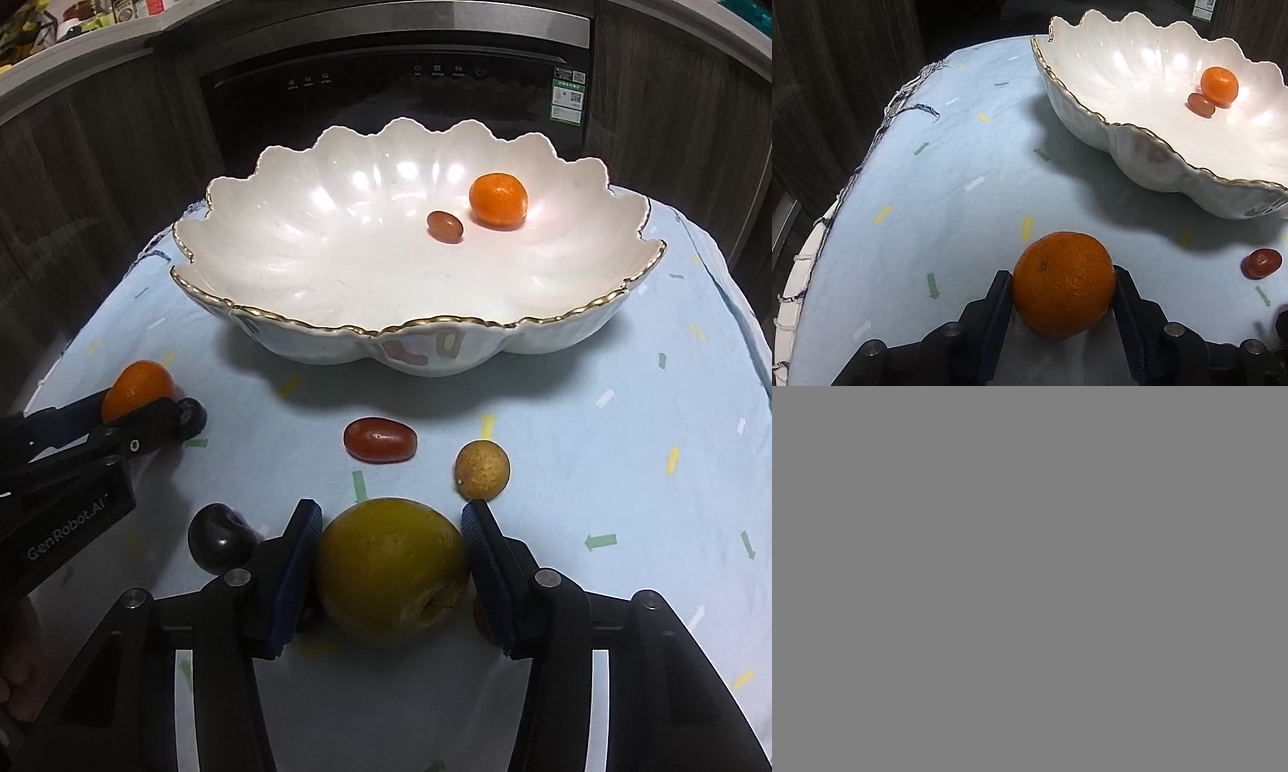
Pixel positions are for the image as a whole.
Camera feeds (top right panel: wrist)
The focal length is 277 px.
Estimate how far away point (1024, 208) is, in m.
0.17
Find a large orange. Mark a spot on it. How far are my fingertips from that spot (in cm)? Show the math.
Where the fingertips would meet: pixel (1060, 280), depth ≈ 13.1 cm
Large orange: pixel (1065, 284), depth ≈ 10.0 cm
Forward = object depth − fingertip depth = 10.0 − 13.1 = -3.1 cm
Right of the fingertips ≈ 0.1 cm
Down from the fingertips ≈ -0.6 cm
Distance = √(forward² + right² + down²) = √((-3.1)² + 0.1² + (-0.6)²) = 3.2 cm
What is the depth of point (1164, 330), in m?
0.07
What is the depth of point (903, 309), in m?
0.12
